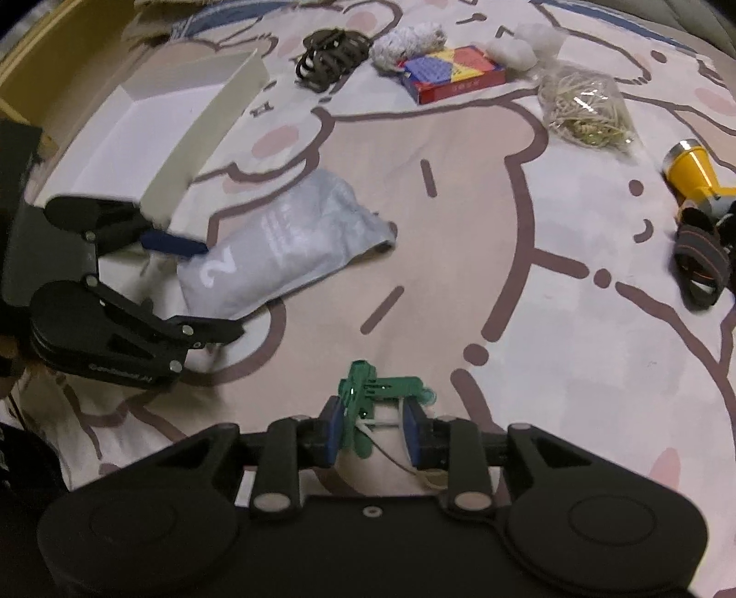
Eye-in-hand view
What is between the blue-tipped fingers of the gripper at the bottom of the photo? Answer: A green plastic object
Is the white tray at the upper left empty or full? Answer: The white tray looks empty.
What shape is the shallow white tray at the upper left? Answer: Rectangular
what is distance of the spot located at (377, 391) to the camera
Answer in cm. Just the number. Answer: 17.6
